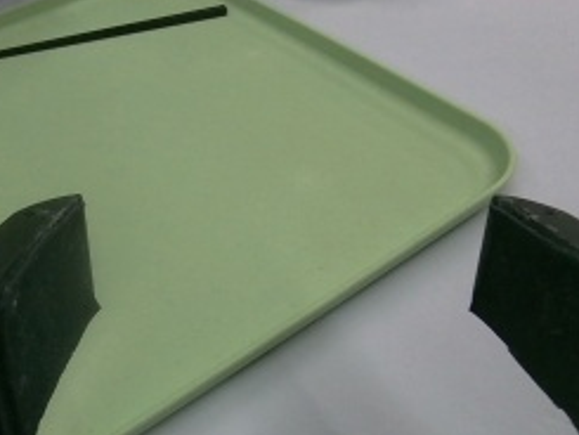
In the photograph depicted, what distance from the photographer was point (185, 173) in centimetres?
25.8

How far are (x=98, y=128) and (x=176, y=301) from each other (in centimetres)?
13.9

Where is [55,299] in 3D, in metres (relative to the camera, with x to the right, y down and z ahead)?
(-0.040, 0.014, 0.085)

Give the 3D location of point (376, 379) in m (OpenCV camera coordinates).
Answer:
(0.030, 0.056, 0.178)

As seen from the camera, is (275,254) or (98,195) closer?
(275,254)

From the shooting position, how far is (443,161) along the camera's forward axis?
0.248 metres

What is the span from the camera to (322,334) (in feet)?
0.631

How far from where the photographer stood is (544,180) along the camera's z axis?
23.9cm

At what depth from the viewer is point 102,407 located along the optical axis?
175mm

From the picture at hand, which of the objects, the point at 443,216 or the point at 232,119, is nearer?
the point at 443,216

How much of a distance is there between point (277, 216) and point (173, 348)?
0.249 ft

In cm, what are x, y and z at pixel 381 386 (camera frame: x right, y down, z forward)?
(3.1, 5.8, 17.6)

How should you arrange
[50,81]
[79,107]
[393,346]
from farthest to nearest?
[50,81]
[79,107]
[393,346]

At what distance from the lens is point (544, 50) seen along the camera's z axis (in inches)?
12.35

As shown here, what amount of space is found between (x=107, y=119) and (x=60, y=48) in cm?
11.2

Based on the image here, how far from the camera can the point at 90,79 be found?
33.4cm

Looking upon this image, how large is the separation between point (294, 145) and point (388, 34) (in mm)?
130

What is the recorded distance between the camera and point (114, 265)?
219 millimetres

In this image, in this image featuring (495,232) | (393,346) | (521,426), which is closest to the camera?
(495,232)

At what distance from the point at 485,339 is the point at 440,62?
188 mm

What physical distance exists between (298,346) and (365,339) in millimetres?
24

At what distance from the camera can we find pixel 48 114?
0.308 meters

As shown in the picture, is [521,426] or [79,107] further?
[79,107]
